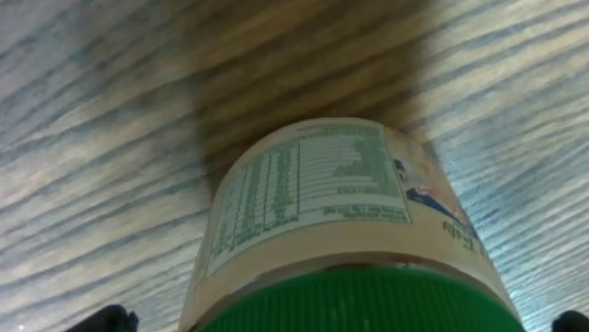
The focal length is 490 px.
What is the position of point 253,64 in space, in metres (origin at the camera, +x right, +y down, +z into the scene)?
(-0.010, -0.025, 0.122)

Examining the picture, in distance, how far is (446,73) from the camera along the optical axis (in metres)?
0.123

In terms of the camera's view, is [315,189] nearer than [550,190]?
Yes

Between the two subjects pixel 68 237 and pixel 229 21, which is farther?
pixel 68 237

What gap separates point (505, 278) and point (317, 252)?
0.107 m

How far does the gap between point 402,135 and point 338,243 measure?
0.061 m

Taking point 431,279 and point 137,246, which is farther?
point 137,246

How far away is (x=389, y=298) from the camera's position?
6.8cm

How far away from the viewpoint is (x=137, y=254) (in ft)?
0.490

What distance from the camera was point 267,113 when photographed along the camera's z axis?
12.9 centimetres

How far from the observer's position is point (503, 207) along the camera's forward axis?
5.62 inches

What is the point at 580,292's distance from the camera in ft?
0.522

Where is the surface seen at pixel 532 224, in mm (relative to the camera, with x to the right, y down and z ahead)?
(75, 18, 146)

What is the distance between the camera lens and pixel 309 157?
0.345 ft

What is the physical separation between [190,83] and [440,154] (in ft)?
0.228

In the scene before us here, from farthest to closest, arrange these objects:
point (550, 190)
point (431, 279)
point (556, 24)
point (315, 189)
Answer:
point (550, 190) → point (556, 24) → point (315, 189) → point (431, 279)

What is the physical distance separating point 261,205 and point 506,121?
0.076 meters

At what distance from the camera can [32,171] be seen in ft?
0.447

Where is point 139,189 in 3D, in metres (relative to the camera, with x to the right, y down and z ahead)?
(-0.041, 0.006, 0.139)

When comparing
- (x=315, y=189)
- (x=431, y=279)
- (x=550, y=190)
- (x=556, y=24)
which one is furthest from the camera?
(x=550, y=190)

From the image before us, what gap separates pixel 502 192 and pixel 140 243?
0.352 ft

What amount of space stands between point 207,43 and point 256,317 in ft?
0.240

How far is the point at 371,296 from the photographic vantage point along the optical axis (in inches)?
2.67
